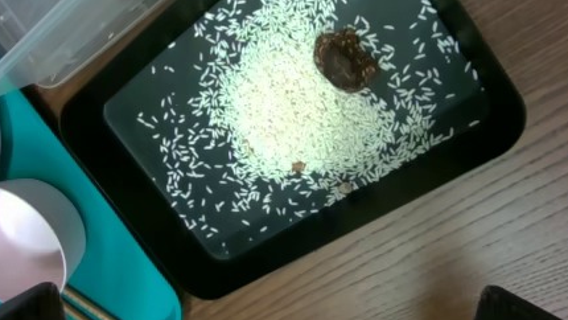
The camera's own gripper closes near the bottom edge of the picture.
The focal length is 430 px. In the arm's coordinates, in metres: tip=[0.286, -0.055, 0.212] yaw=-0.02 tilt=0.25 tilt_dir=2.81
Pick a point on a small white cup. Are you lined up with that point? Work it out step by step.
Small white cup: at (16, 232)
Going straight down, the gripper lands at: (345, 96)
Offset right in the picture ~ -0.297 m
Offset up in the picture ~ -0.147 m
Picture right, in the arm's axes = (cos(yaw), sin(yaw)) = (cos(-0.02), sin(-0.02)) = (1.000, -0.020)
Picture up, in the arm's axes = (-sin(yaw), cos(yaw)) = (0.020, 1.000)
Move = offset right * picture right + offset up * picture up = -0.297 * (1.000, -0.020) + (-0.147) * (0.020, 1.000) = (-0.300, -0.141) m
New position = tip + move = (0.286, -0.055) + (-0.300, -0.141) = (-0.014, -0.196) m
Length of the move = sqrt((-0.300)**2 + (-0.141)**2) = 0.331 m
Lined up (within 0.02 m)? 0.331 >= 0.02, so no
